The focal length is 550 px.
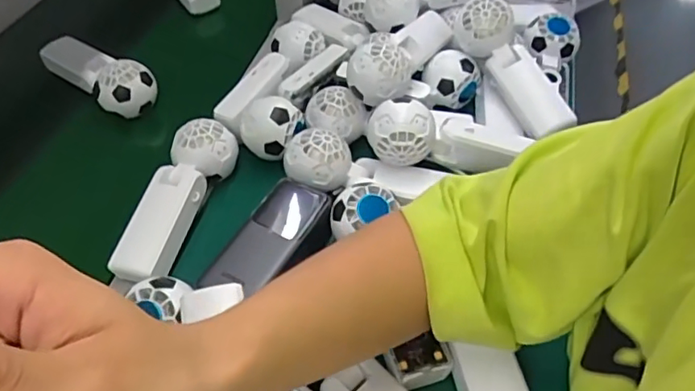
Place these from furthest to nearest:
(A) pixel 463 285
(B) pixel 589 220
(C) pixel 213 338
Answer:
(A) pixel 463 285 → (B) pixel 589 220 → (C) pixel 213 338

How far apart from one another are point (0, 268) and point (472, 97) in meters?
0.522

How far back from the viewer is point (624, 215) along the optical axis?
273 mm

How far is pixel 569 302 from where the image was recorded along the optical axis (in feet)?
1.036

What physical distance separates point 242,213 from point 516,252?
304 mm

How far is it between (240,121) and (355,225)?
17.8 centimetres

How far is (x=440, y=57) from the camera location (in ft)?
1.913

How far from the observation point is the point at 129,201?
674mm

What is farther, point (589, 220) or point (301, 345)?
point (589, 220)

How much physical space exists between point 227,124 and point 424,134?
201mm

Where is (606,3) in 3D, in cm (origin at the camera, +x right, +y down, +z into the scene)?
(94.8, -70.3, 196.7)

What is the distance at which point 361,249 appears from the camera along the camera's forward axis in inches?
12.51

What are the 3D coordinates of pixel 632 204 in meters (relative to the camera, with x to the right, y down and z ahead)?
(0.140, 0.004, 0.269)

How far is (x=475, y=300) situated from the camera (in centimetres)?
33.6

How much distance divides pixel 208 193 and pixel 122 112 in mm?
157

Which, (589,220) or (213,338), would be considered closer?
(213,338)

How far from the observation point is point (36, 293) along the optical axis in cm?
16.0

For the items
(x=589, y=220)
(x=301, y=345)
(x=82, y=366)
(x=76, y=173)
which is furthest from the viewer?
(x=76, y=173)

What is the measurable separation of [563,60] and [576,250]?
393 mm

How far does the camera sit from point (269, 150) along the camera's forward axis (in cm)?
53.9

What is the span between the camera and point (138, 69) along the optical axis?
0.597 m

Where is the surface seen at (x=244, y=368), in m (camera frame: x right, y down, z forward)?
(-0.039, 0.065, 0.209)

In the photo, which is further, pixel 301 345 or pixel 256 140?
pixel 256 140
